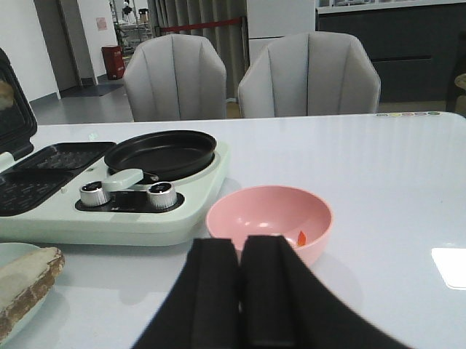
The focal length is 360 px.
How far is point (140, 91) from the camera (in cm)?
171.7
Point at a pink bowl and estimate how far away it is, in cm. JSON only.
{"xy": [267, 210], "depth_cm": 43.3}
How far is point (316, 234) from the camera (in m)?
0.386
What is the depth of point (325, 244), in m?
0.346
